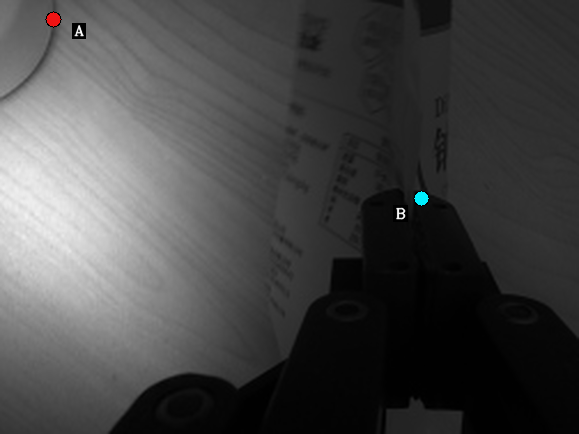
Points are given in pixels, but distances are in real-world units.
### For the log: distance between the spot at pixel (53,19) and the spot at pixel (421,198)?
17.6 cm.

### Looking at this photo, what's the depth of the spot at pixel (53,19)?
21.5 cm.

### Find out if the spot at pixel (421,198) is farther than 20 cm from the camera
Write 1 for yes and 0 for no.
0

